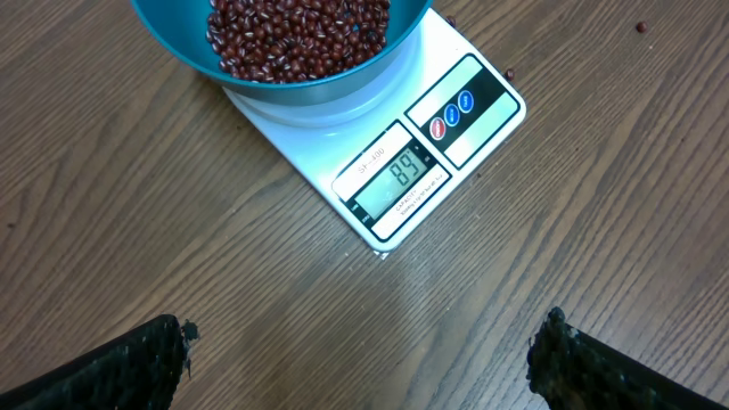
### The display located at column 401, row 172 right of the gripper? Format: JSON
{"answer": true}

### Does the TCP fall short of the display located at column 401, row 172 after 10 inches along its heading? Format: JSON
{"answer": false}

### Measured only along the gripper's pointing direction, how far away from the fingertips is the scale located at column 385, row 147 in inches? Format: JSON
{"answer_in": 6.9}

